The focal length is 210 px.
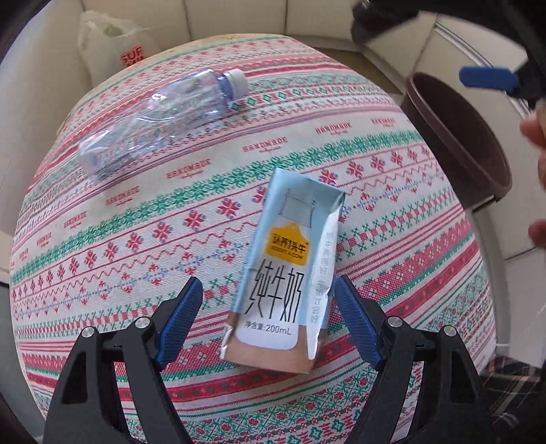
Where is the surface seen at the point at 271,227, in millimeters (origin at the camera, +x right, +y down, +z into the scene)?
(1, 1, 117)

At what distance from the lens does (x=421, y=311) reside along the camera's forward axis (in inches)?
5.11

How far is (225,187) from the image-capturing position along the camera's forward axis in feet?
0.530

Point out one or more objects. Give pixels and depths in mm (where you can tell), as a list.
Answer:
- crushed clear plastic bottle (161, 119)
- light-blue milk carton (290, 273): 117 mm
- patterned tablecloth (137, 239): 146 mm

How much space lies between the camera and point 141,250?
0.143 meters

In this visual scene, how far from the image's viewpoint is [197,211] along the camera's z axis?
155mm

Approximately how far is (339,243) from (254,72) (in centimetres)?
23.6

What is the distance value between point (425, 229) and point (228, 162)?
0.611 feet

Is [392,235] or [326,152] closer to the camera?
[392,235]

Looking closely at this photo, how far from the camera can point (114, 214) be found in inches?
6.00

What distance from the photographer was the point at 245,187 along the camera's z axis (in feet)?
0.531

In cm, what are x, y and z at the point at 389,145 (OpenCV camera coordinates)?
(12.5, -8.3, 18.1)

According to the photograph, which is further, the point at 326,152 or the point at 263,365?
the point at 326,152

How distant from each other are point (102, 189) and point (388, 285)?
27.2 centimetres

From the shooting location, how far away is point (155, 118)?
146 millimetres

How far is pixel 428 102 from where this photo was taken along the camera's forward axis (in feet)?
0.900

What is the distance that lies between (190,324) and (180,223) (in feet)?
0.277

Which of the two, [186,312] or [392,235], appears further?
[392,235]
